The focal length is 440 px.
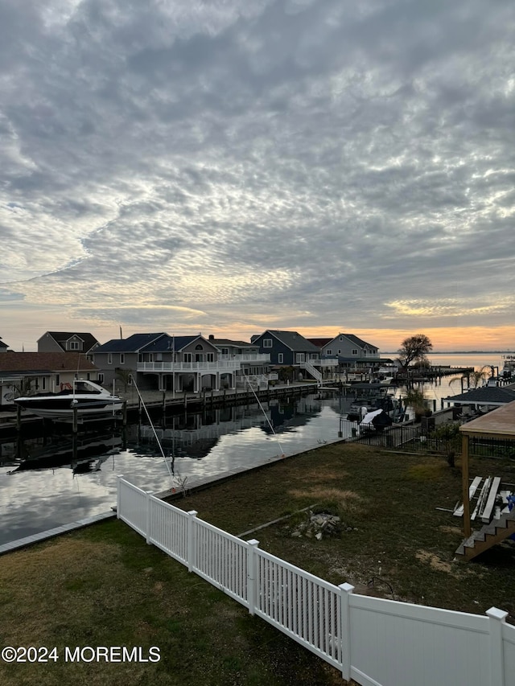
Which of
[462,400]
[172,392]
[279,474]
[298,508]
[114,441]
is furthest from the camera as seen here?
[172,392]

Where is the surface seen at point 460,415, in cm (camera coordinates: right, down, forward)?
(1317, 469, 2842)

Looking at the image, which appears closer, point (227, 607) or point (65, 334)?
point (227, 607)

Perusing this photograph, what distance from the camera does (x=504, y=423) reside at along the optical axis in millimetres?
10172

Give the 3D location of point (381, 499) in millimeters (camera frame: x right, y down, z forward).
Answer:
(3706, 4684, 13156)

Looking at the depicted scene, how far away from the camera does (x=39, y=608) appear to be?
7.22 m

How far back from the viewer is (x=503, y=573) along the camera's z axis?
8422 millimetres

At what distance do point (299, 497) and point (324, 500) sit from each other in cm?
110

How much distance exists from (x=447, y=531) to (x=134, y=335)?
175ft

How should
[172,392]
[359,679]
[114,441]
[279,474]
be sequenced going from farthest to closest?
[172,392] → [114,441] → [279,474] → [359,679]

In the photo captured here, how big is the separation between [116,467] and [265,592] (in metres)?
18.1

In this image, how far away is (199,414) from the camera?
4294 centimetres

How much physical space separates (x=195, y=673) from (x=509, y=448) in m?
18.0

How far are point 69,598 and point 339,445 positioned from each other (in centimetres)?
1620

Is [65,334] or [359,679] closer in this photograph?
[359,679]

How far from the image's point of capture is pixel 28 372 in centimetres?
3878

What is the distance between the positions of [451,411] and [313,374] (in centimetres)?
4460

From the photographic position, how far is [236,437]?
31469mm

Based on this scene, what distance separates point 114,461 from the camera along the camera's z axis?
24562 millimetres

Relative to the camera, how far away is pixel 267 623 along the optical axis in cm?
671

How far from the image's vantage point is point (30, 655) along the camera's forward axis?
609 centimetres

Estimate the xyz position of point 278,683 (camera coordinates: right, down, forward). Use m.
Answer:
(0.27, 4.25, 5.47)

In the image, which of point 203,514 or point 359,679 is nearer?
point 359,679
